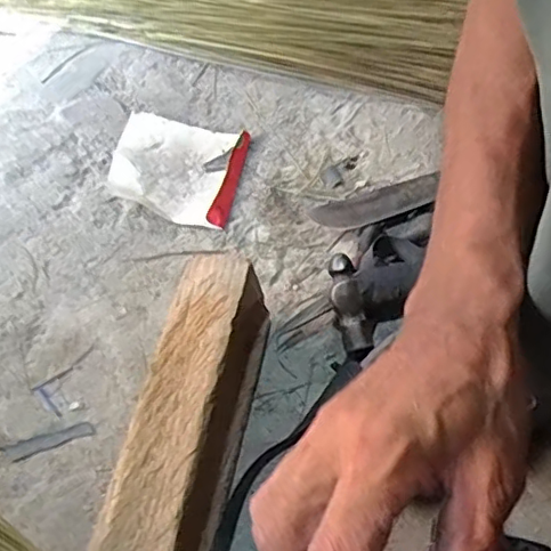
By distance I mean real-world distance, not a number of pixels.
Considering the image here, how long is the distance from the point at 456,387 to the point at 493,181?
106 millimetres

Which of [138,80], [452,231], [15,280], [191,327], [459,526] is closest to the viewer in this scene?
[459,526]

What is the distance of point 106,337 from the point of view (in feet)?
1.86

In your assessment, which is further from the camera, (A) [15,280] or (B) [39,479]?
(A) [15,280]

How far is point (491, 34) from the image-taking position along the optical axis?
34.2 cm

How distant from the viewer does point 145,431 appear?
0.43m

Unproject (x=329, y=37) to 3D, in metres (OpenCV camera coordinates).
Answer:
(0.060, -0.267, 0.736)

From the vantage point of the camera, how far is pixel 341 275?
1.712 feet

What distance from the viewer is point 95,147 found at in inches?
27.48

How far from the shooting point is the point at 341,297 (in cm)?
51.4

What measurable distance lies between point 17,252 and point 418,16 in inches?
19.85

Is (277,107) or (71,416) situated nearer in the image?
(71,416)

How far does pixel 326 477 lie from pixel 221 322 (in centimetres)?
22.0

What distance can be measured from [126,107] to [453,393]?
22.83 inches

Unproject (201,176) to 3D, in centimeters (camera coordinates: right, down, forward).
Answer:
(-7.6, -10.1, 66.9)

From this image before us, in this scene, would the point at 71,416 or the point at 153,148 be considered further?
the point at 153,148

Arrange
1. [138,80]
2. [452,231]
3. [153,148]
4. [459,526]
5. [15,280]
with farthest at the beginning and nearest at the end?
[138,80] > [153,148] > [15,280] > [452,231] > [459,526]

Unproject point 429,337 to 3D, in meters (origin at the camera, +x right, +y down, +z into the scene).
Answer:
(0.067, 0.027, 0.283)

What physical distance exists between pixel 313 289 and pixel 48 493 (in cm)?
27.3

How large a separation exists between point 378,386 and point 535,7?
16.0 cm

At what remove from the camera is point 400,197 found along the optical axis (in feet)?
1.98

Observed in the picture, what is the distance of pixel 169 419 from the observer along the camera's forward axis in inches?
16.90

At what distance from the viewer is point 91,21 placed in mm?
805
